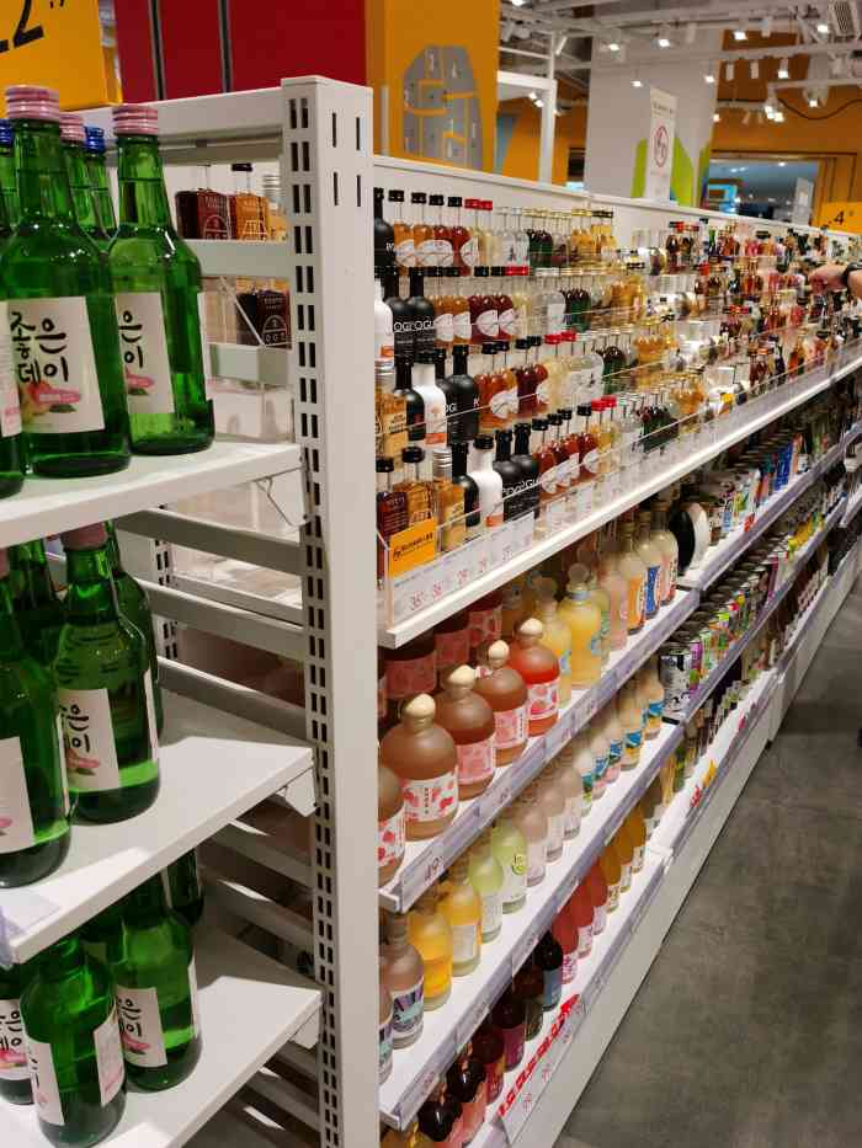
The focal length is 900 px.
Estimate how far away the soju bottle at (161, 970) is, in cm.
67.7
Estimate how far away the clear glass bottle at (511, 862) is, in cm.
123.4
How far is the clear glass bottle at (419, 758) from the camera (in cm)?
96.8
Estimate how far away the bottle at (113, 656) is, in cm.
63.4
